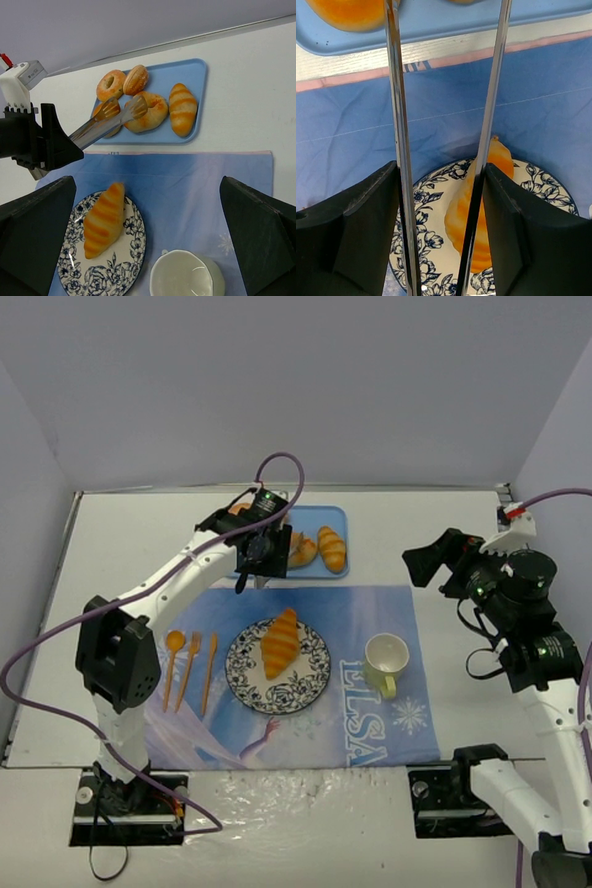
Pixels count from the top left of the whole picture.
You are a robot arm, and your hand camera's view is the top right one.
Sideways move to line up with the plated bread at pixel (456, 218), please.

10 mm right

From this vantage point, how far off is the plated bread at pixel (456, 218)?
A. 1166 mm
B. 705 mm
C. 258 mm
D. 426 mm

C.

